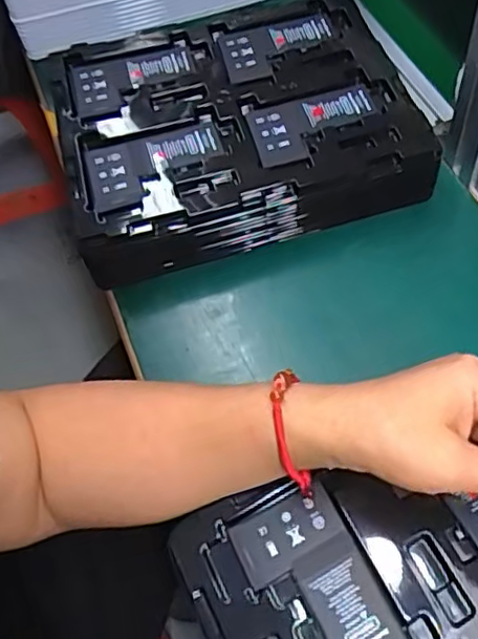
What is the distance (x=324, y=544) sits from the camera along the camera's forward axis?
1.260 ft

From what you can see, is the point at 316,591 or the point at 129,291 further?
the point at 129,291

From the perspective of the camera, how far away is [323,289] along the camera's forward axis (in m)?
0.476

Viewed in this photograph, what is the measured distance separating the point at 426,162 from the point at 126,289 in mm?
247

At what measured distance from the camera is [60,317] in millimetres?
1466

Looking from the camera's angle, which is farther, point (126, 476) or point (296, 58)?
point (296, 58)

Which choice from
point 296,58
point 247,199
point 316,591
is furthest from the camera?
point 296,58

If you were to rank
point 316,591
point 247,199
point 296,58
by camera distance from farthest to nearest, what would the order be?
point 296,58
point 247,199
point 316,591

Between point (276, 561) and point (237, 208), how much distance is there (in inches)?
9.09

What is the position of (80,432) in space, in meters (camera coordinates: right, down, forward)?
(-0.091, 0.064, 0.391)

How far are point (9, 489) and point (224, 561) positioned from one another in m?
0.127

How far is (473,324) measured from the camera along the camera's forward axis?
453 mm

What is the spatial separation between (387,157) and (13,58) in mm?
688

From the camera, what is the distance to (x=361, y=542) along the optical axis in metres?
0.382

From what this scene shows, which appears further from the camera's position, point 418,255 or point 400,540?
point 418,255

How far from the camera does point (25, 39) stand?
2.037ft

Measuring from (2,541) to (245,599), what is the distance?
14.6 centimetres

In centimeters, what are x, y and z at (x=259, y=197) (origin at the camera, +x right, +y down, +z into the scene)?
(1.5, -8.8, 45.6)

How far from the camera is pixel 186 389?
39.2cm

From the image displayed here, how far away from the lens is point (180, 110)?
0.516 meters

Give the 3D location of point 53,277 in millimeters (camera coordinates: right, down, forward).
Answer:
(-396, -95, 1419)

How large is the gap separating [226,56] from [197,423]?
336mm

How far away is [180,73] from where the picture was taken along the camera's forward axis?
52.3 centimetres
